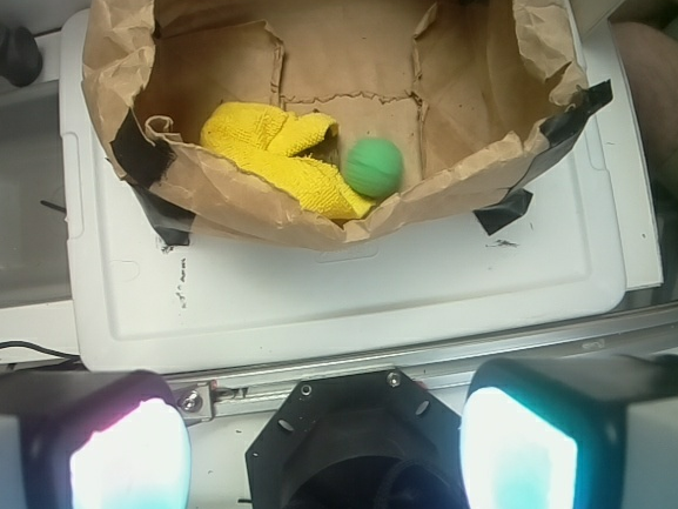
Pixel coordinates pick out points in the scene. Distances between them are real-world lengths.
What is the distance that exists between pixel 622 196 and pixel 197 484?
1.255 feet

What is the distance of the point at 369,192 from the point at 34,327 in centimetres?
27.1

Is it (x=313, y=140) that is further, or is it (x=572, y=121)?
(x=313, y=140)

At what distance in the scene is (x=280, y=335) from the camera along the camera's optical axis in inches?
10.76

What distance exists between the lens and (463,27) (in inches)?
11.32

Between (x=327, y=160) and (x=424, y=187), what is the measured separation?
0.426 ft

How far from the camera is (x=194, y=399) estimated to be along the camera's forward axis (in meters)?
0.261

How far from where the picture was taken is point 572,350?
28.4cm

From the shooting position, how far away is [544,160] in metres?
0.171

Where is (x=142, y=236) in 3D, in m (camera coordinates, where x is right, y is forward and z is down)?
(-0.143, 0.273, -0.013)

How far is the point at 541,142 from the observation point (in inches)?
6.16

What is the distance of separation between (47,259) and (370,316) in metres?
0.247

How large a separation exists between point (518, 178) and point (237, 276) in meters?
0.189

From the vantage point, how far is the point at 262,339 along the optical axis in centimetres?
27.3

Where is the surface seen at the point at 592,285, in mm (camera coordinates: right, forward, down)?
(188, 288, 22)

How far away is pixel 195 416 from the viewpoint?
25.9cm

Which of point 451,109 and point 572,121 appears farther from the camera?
point 451,109

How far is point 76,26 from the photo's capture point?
0.278 meters

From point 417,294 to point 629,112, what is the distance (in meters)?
0.223

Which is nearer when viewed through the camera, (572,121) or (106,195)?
(572,121)

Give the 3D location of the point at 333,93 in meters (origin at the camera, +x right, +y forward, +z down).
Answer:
(-0.004, 0.285, -0.119)
